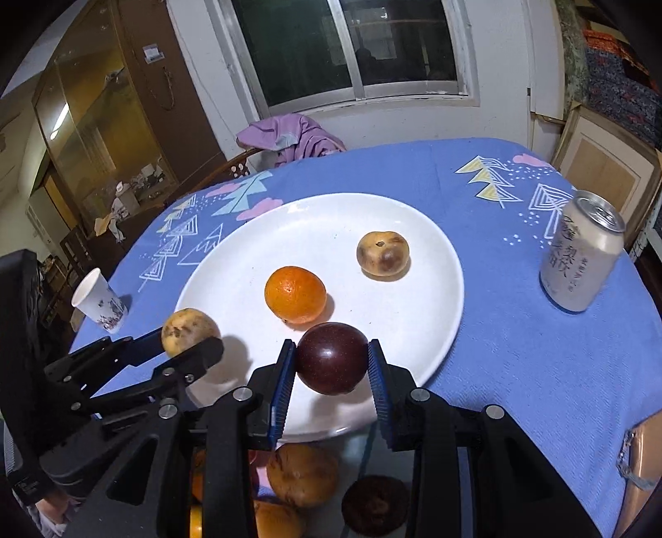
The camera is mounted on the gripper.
Measured point to point, the surface at column 378, row 488 and the surface at column 473, row 200 are thirty-one centimetres apart.
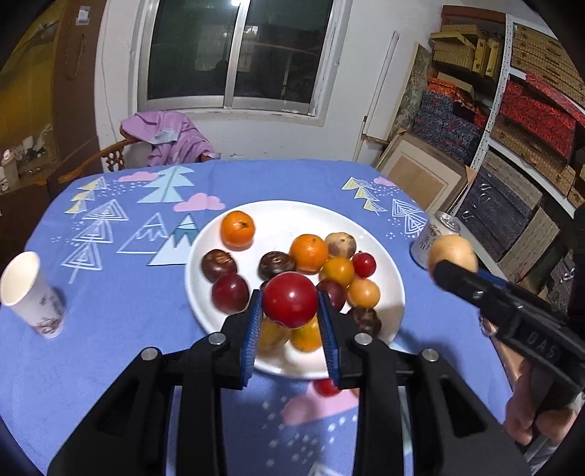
Measured point to point, the surface at column 339, row 344 and the surface at column 437, row 144 are one hundred fifty-six centimetres apart.
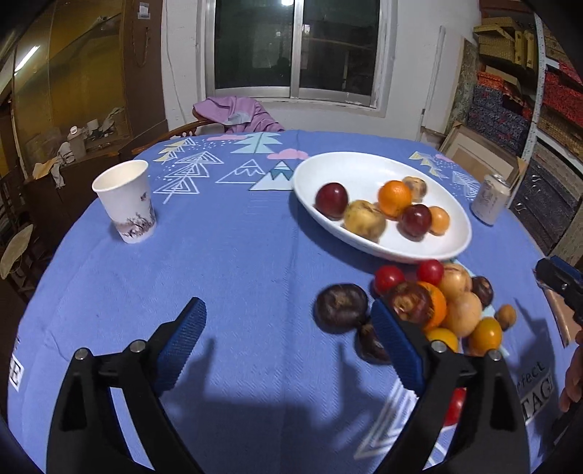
Measured point to point, the surface at column 247, row 59 and the surface at column 340, row 268 are one hundred forty-five centimetres apart.
